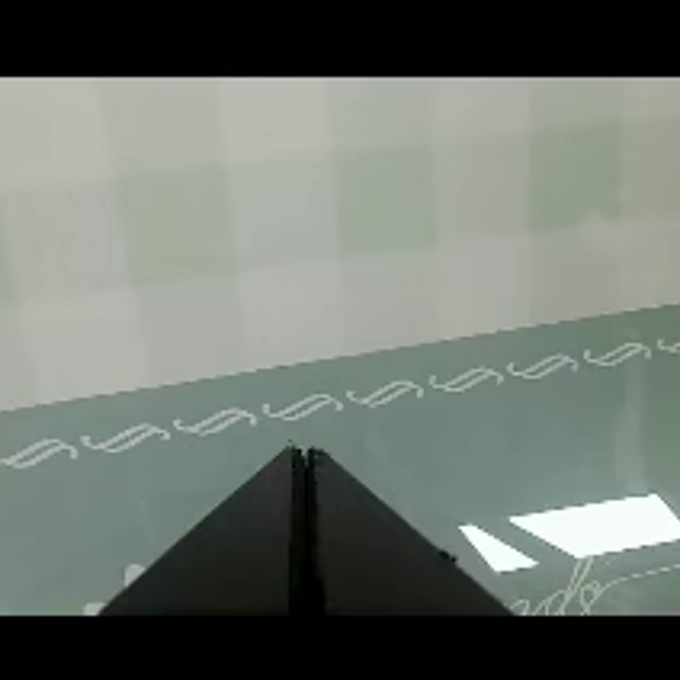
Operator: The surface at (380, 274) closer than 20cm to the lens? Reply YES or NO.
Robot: NO
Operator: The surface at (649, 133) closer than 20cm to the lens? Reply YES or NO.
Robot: NO
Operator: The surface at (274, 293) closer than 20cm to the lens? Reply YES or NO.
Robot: NO
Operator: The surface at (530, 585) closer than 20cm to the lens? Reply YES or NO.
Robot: NO
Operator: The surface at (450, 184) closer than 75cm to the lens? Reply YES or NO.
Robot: YES
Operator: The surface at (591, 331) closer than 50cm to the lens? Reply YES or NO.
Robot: YES
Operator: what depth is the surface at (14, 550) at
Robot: roughly 29.9cm
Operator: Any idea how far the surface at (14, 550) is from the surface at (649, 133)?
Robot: roughly 30.4cm
